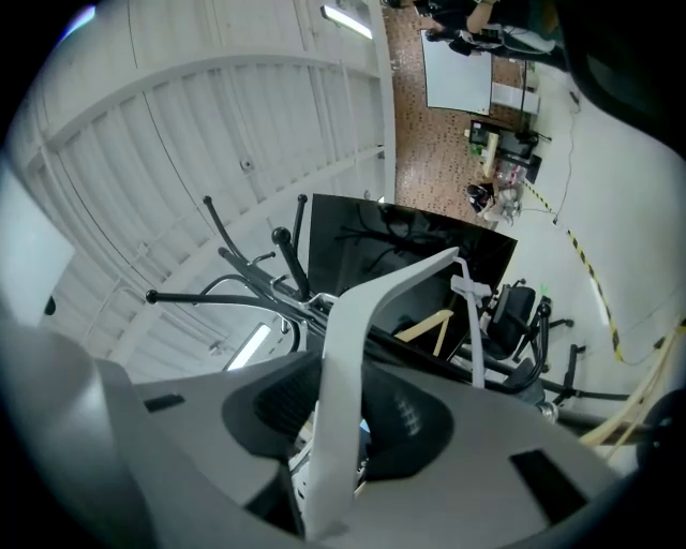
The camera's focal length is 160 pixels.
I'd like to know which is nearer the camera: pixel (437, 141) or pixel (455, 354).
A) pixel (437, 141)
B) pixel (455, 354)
B
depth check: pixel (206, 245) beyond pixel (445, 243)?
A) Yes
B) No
A
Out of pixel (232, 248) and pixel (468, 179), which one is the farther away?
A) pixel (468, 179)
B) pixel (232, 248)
A
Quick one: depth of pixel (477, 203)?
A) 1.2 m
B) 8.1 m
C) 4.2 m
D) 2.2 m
D
